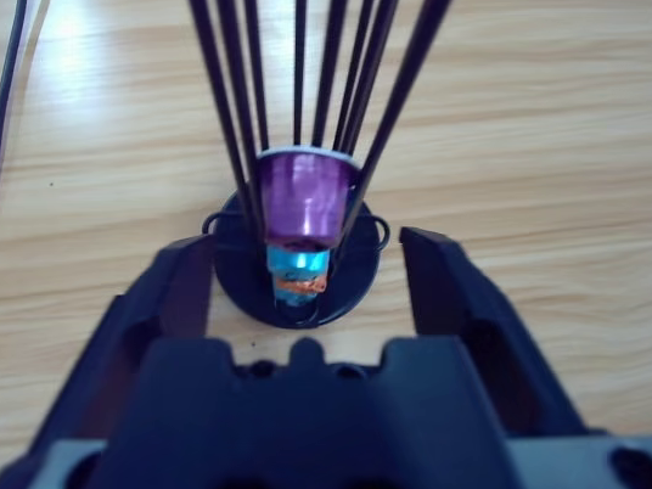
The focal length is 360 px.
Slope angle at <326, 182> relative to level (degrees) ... 27
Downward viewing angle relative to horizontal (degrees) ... 70
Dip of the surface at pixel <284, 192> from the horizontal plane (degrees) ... 34
